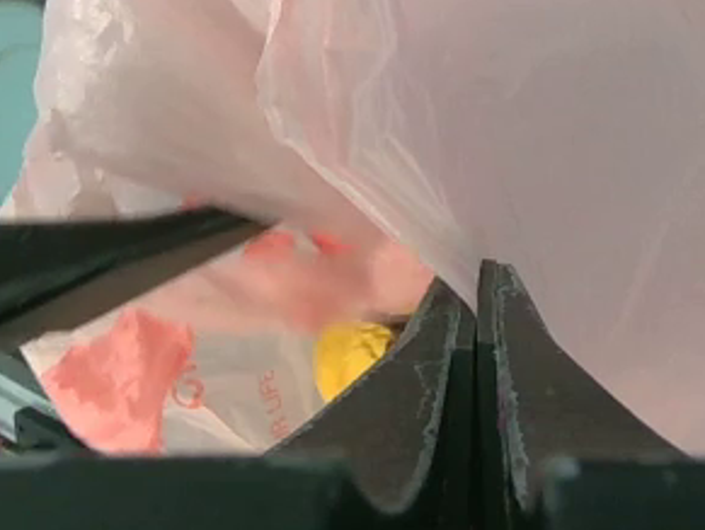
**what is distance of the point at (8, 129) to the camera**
Relative to the camera, the point at (8, 129) sits at a depth of 25.1 inches.

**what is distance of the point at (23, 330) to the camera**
Relative to the camera, the point at (23, 330) sits at a depth of 8.0 inches.

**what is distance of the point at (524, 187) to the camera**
Relative to the camera, the point at (524, 187) sits at a depth of 6.8 inches.

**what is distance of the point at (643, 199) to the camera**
Relative to the camera, the point at (643, 199) sits at a depth of 7.6 inches.

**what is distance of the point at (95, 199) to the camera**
Relative to the camera, the point at (95, 199) sits at a depth of 8.6 inches.

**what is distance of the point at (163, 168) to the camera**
Relative to the camera, the point at (163, 168) sits at a depth of 8.3 inches.

